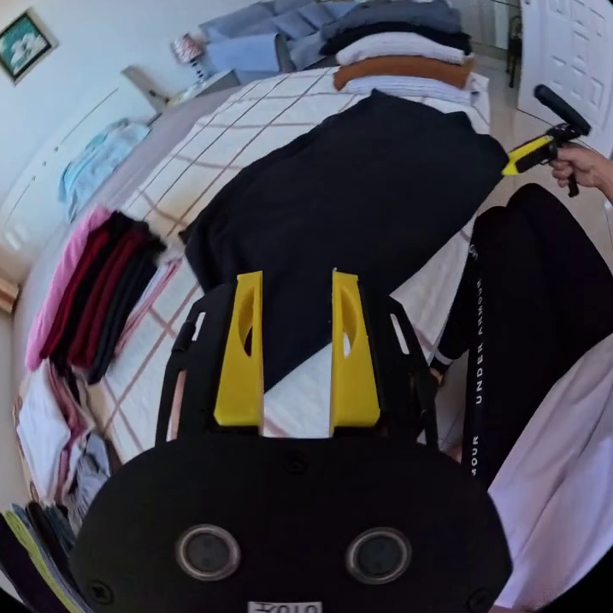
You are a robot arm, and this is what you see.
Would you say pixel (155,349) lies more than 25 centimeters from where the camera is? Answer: yep
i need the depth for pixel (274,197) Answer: 39.2 centimeters
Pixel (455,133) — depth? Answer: 32.2 centimeters
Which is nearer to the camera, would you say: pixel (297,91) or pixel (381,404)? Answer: pixel (381,404)
